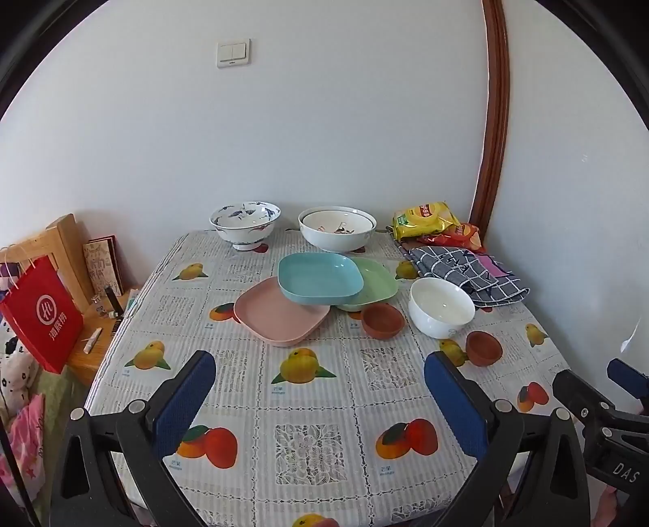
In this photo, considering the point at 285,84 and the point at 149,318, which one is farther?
the point at 285,84

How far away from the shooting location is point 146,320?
1.260 ft

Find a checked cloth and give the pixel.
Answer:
(471,272)

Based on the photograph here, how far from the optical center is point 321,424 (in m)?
0.270

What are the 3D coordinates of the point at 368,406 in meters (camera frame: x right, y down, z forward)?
(0.062, 0.161, 0.292)

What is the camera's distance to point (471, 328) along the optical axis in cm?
40.9

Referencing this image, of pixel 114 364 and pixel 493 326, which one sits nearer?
pixel 114 364

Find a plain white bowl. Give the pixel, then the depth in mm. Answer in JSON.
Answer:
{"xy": [441, 306], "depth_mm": 424}

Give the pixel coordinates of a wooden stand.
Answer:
[61, 243]

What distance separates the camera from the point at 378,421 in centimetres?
27.4

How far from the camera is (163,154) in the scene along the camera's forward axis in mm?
550

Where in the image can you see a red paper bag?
[43,320]

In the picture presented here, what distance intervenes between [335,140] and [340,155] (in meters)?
0.049

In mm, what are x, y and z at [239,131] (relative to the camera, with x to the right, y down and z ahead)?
(-219, -407, 560)

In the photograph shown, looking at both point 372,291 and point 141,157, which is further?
point 141,157

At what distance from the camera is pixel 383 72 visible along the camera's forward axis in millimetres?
494

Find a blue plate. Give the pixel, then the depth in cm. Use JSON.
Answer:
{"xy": [319, 277], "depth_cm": 45.8}

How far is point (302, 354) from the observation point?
0.359 metres

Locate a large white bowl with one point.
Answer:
[337,233]

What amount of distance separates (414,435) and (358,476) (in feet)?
0.289

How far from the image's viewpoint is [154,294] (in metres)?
0.442

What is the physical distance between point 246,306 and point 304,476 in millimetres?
287

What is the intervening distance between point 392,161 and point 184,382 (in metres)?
0.743
